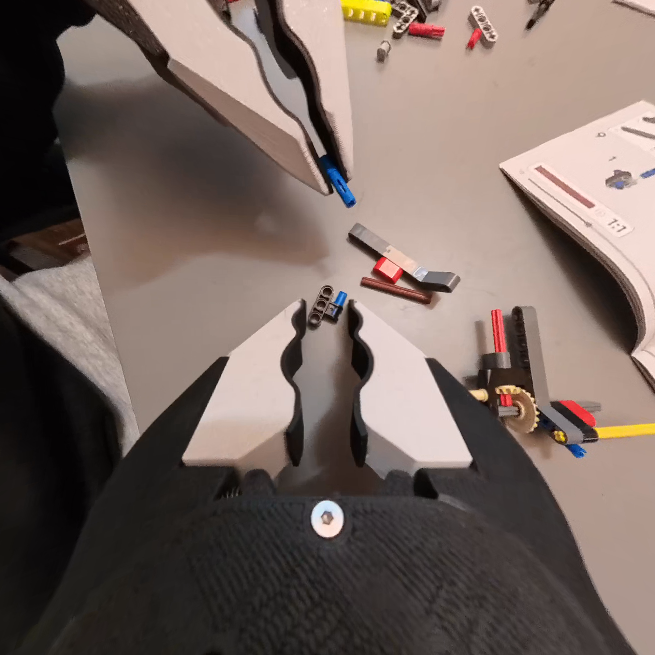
How far off is the surface at (x=244, y=206) from whoever took this picture (millimeters)?
Answer: about 170 millimeters
Which one is more in the foreground, the surface at (x=67, y=481) or the surface at (x=267, y=379)?
Answer: the surface at (x=267, y=379)
Which one is closer up, the surface at (x=330, y=88) or the surface at (x=471, y=147)?
Answer: the surface at (x=330, y=88)
Checking: how far is the surface at (x=167, y=135) from my camera right now (millimeters)?
Answer: about 181 millimeters
From the camera's point of view, is the surface at (x=48, y=388) more than 100 millimeters away? Return a boolean.
Answer: true
